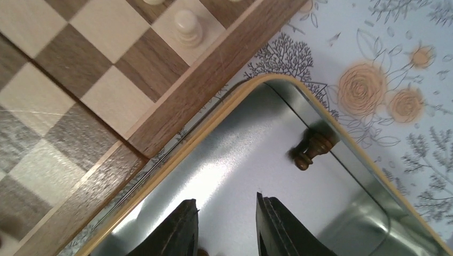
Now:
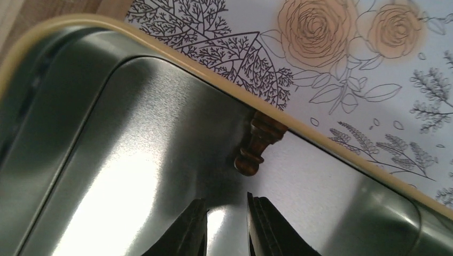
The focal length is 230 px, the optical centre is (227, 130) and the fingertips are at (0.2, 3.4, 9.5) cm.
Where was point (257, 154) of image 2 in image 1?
[310, 158]
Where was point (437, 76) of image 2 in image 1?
[422, 140]
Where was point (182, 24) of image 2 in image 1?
[284, 67]
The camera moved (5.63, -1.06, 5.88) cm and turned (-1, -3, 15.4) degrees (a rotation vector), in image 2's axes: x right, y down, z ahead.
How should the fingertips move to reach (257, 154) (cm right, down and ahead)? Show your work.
In image 1: (310, 158)
Lens distortion: small
With the camera's turn undone = (310, 158) rotated by (1, 3, -15.4) degrees = (328, 129)
Shift in x = 328 − 257 = 71 px
Pixels from centre = 328 − 227 = 101 px
Depth = (focal length × move right − pixels from centre × move ahead) ÷ shift = (230 × 5.63 − 101 × 5.88) ÷ 71 = (1294.9 − 593.88) ÷ 71 = 701.02 ÷ 71 = 9.9 cm
Right of the camera = (x − centre x) × depth ÷ focal length = (257 − 227) × 9.9 ÷ 230 = 1.3 cm
Down from the camera = (y − centre y) × depth ÷ focal length = (154 − 130) × 9.9 ÷ 230 = 1.0 cm
Offset = (right, down, depth) − fingertips = (1.3, 1.0, 9.9) − (0.2, 3.4, 9.5) = (1.1, -2.4, 0.4) cm
Between the fingers? no
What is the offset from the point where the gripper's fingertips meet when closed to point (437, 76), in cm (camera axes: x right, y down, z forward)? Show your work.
In image 1: (422, 140)
Lens distortion: small
With the camera's turn undone = (422, 140) rotated by (1, 3, -15.4) degrees = (439, 80)
Shift in y = 80 − 76 = 4 px, too small to triangulate
Estimated depth ≈ 12.0 cm
Right of the camera ≈ 11.1 cm
Down from the camera ≈ -2.9 cm
Offset = (right, down, depth) − fingertips = (11.1, -2.9, 12.0) − (0.2, 3.4, 9.5) = (10.9, -6.3, 2.5) cm
Between the fingers? no
